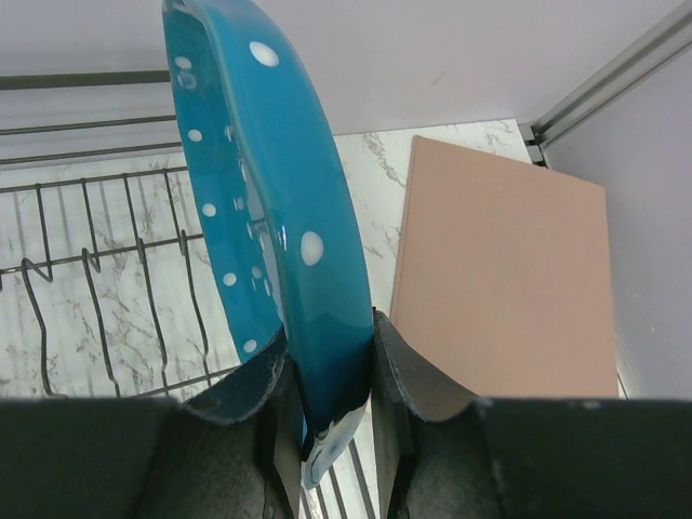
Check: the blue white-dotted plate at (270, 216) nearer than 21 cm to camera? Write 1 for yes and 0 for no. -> 1
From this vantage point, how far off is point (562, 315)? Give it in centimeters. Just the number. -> 42.8
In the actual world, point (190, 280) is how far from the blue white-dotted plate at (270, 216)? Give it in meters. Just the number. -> 0.278
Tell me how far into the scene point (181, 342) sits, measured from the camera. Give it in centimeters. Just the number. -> 33.6
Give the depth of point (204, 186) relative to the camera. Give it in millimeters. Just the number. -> 223
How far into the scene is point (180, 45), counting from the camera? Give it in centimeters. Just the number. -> 17.6
